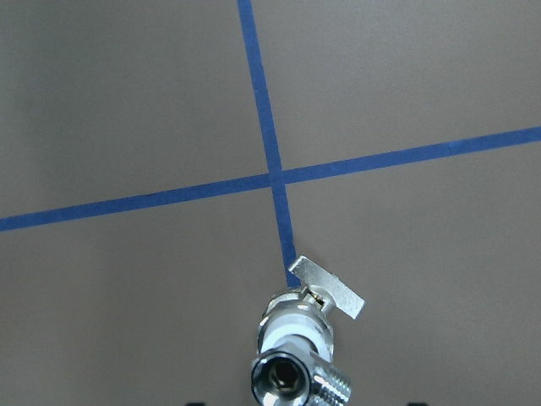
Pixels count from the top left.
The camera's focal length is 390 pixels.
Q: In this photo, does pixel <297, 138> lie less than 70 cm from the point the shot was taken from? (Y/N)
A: Y
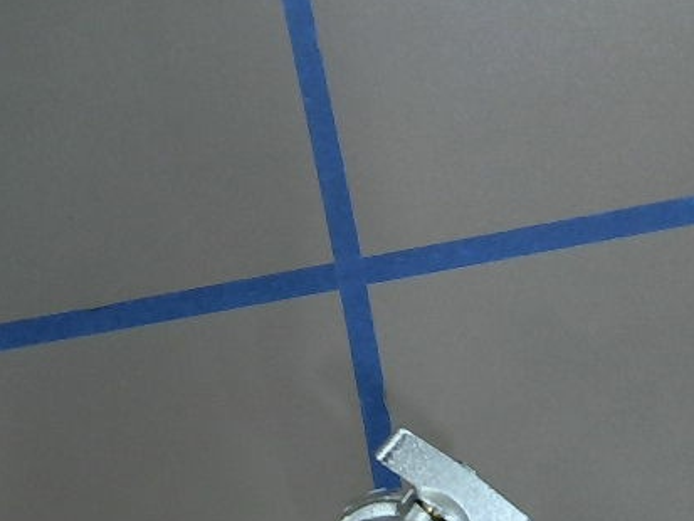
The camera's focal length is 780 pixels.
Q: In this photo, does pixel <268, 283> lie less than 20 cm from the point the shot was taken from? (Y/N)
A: N
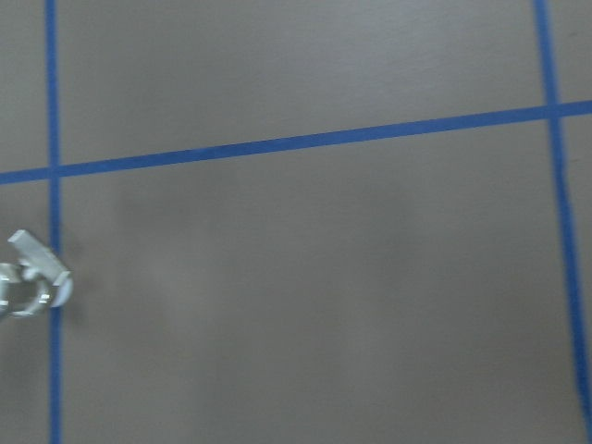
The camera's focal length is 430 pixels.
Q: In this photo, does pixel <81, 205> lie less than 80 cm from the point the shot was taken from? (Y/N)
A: Y
